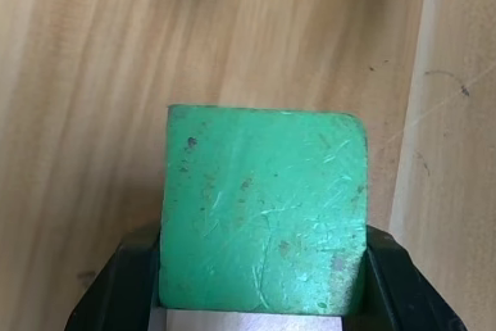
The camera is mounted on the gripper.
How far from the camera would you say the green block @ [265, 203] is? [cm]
Somewhere near 9.7 cm.
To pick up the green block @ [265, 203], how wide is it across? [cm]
About 3.9 cm, judging by the image.
